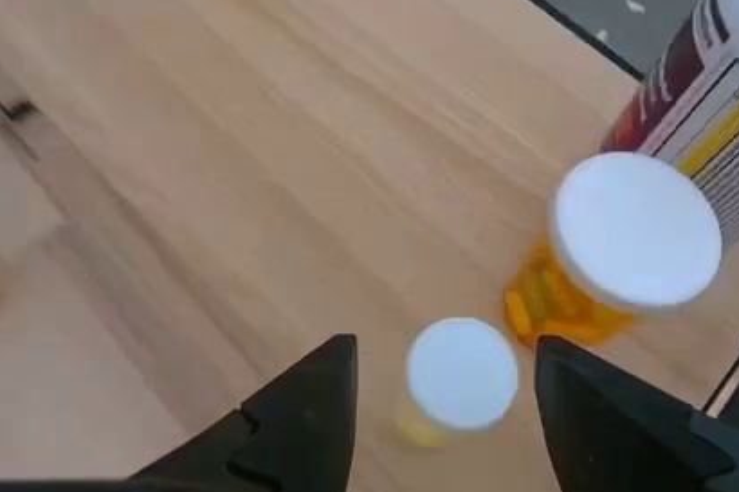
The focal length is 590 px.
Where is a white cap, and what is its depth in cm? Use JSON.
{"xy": [637, 233], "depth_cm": 15.2}
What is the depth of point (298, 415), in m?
0.072
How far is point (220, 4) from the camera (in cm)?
25.5
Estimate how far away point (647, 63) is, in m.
1.680
